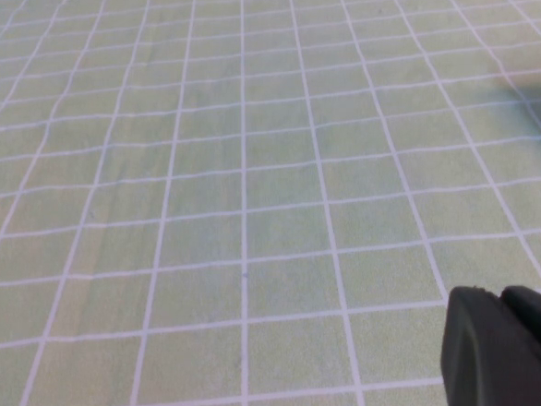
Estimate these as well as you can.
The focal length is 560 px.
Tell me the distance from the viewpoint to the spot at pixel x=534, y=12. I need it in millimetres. Around 479 millimetres.
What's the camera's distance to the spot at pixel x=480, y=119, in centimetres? The camera is 37.0 centimetres from the spot at pixel x=480, y=119.
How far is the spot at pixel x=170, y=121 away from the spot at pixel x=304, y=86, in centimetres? approx 10.4 centimetres
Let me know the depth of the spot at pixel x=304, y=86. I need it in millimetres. Estimated at 426 millimetres.
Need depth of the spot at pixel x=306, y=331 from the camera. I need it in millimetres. It's 258 millimetres away.
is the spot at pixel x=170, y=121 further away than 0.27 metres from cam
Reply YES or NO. YES.
